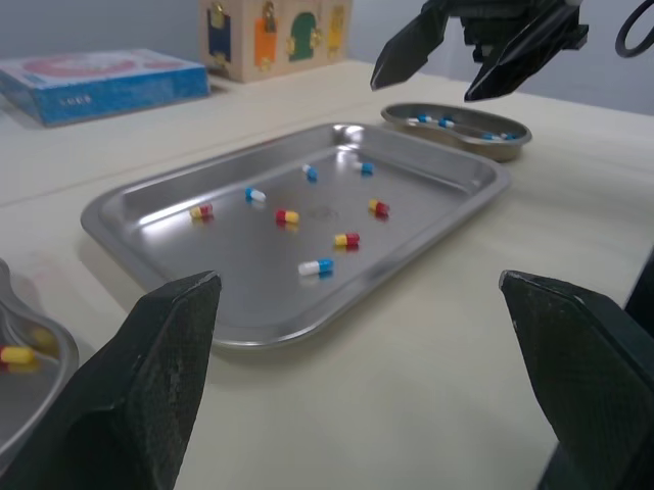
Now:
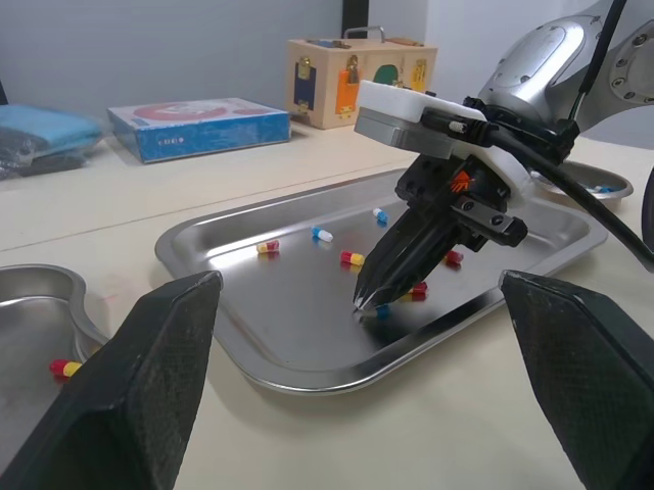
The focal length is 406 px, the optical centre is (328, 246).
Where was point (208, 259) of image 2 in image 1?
[141, 228]
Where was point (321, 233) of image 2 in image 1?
[254, 193]
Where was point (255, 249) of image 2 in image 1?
[189, 214]
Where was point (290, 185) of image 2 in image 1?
[216, 144]
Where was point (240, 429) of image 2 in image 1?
hidden
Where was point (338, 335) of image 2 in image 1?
[282, 290]
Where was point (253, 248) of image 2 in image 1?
[187, 213]
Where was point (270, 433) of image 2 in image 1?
[229, 386]
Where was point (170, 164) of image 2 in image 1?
[78, 127]
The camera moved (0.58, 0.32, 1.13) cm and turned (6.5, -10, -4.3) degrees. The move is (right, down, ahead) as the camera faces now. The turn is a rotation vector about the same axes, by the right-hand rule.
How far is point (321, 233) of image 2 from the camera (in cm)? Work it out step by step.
Match in image 1: (254, 193)
Lens distortion: small
Without the rotation = (254, 193) rotated by (-6.5, 10, 4.3) degrees = (328, 237)
Parallax in x = 328 - 321 = 7 px, too small to triangulate
Depth by eye: about 34.5 cm
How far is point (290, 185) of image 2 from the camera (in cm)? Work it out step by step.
Match in image 1: (216, 144)
Lens distortion: small
Without the rotation = (216, 144) rotated by (-6.5, 10, 4.3) degrees = (297, 189)
Parallax in x = 297 - 290 = 7 px, too small to triangulate
Depth by eye: about 46.6 cm
